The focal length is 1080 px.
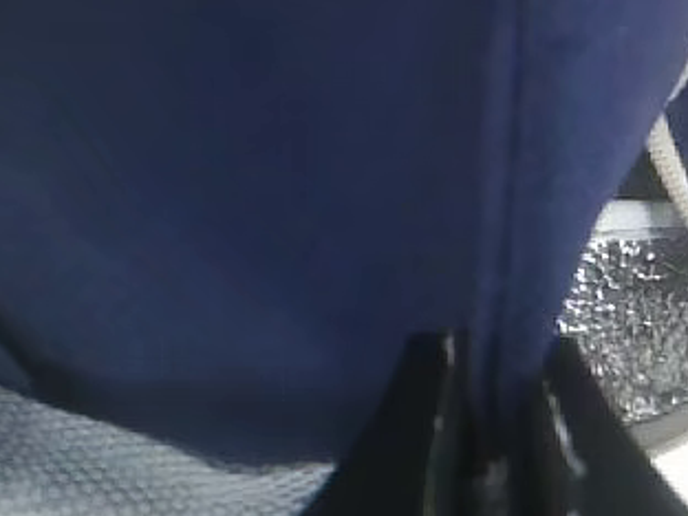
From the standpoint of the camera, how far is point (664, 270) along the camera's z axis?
0.752ft

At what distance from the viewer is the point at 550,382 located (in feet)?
0.339

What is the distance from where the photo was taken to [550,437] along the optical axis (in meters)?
0.094

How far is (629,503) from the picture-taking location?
0.275 ft

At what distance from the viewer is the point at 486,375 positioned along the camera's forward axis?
0.108 meters

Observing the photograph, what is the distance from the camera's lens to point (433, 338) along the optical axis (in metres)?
0.117

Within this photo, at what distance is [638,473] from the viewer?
0.088m
